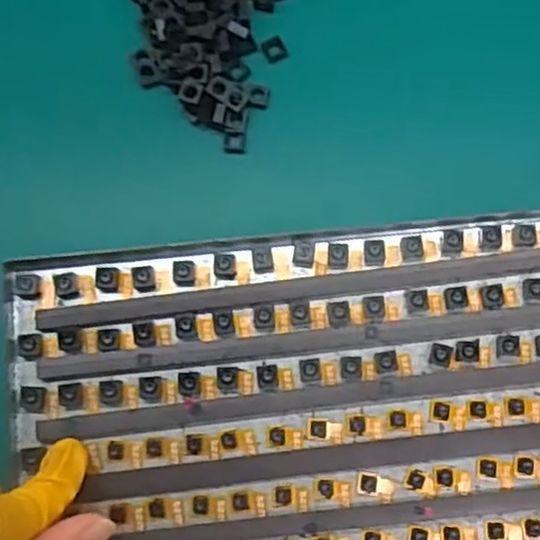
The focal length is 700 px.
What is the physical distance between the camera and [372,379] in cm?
27.2

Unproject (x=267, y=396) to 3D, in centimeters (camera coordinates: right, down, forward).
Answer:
(0.0, 5.1, 27.4)

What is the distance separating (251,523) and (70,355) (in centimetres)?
9.8

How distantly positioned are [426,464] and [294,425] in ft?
0.18

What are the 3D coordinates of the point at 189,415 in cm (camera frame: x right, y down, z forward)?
(-3.1, 5.8, 27.4)

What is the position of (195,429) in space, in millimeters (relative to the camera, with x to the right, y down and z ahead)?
(-29, 64, 273)

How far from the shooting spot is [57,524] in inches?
9.38

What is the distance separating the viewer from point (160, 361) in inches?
10.99

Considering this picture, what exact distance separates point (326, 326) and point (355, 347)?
0.01m

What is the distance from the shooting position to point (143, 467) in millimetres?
271

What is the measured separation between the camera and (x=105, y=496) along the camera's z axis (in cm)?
27.0

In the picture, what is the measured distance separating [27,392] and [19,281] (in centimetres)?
4.4

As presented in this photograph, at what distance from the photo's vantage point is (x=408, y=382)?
27.0 centimetres

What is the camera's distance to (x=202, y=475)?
269mm

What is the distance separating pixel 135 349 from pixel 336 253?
0.09 m

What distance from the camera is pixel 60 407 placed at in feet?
0.92

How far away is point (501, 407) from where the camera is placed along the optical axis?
0.27m

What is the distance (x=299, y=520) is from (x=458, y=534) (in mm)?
62
